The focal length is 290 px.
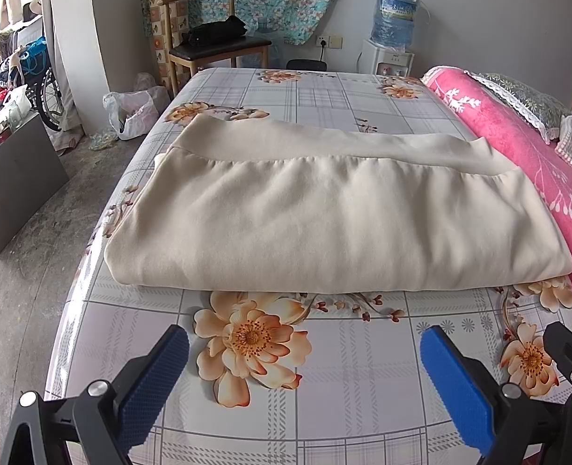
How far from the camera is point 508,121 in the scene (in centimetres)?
44.8

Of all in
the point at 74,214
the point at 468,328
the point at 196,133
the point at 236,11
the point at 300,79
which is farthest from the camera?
the point at 236,11

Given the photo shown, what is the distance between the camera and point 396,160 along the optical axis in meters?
0.30

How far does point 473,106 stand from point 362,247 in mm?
560

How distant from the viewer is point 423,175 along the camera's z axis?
29.2cm

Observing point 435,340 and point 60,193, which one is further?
point 60,193

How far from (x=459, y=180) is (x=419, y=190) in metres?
0.08

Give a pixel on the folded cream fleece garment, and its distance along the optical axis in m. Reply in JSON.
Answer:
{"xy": [339, 217], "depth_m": 0.255}

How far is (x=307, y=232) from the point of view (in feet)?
0.80

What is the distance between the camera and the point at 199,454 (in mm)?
155

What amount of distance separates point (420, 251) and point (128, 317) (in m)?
0.26

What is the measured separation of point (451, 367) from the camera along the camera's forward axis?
3.06 inches

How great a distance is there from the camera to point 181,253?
0.23 meters

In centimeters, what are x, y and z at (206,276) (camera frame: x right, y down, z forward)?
(-6.5, 3.5, 22.8)

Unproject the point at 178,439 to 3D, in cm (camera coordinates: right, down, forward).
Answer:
(-8.3, 15.1, 16.2)

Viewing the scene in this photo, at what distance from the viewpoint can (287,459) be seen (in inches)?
6.18

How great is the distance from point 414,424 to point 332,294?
13.1cm

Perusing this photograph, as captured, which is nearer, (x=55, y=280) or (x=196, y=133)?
(x=196, y=133)
